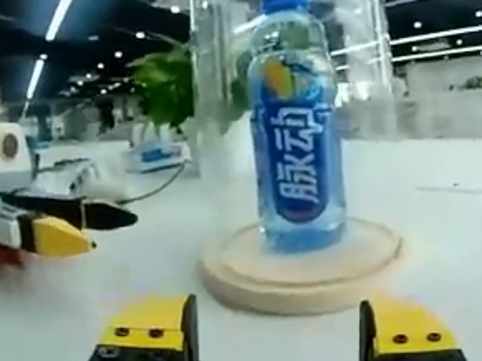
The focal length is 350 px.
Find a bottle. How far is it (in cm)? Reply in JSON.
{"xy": [290, 70], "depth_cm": 24.3}
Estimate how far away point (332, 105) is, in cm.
25.6
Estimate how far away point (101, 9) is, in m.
4.073
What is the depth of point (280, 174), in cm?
25.3
